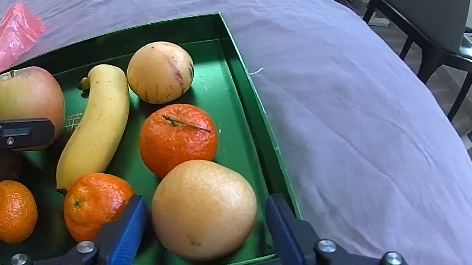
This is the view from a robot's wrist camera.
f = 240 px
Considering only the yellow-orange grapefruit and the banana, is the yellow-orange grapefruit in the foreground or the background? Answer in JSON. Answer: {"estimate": "the foreground"}
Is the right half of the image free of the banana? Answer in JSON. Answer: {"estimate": "yes"}
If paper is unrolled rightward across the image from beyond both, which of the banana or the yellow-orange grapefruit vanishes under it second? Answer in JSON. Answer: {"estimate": "the yellow-orange grapefruit"}
